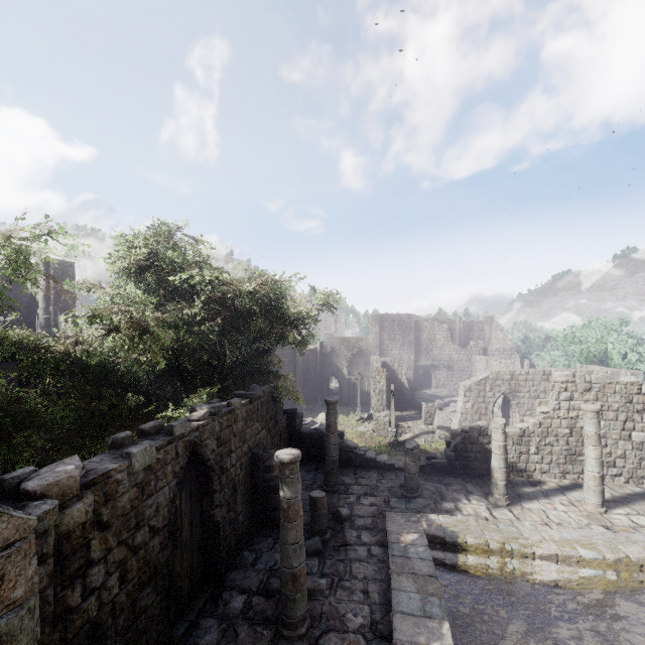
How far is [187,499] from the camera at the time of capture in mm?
8109

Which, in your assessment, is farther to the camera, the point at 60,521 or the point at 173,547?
the point at 173,547

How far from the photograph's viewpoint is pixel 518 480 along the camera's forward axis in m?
15.0

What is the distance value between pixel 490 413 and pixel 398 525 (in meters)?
19.2

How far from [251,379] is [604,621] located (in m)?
12.6

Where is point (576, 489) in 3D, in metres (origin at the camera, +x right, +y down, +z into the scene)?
(11.11, 7.28, 14.08)

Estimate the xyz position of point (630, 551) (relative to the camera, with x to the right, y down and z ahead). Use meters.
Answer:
(9.23, 6.87, 9.66)

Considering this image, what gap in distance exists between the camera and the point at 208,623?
25.0ft

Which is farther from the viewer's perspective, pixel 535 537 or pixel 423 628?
pixel 535 537

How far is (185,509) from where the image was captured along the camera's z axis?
8.00 metres

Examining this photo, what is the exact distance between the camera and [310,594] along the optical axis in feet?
27.6

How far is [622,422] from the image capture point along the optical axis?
14688mm

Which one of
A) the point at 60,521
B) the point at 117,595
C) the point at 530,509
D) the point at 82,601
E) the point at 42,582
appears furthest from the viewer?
the point at 530,509

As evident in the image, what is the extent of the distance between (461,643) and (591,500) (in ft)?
29.0

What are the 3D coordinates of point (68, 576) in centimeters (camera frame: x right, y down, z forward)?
(-367, 367, 465)

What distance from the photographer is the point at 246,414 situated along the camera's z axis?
441 inches

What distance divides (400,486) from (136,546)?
11589mm

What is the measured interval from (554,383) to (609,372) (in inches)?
596

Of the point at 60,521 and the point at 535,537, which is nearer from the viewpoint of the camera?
the point at 60,521

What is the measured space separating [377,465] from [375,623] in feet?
29.9

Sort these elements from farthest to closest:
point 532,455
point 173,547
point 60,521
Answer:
1. point 532,455
2. point 173,547
3. point 60,521

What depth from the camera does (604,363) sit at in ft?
113

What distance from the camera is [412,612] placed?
24.3 feet
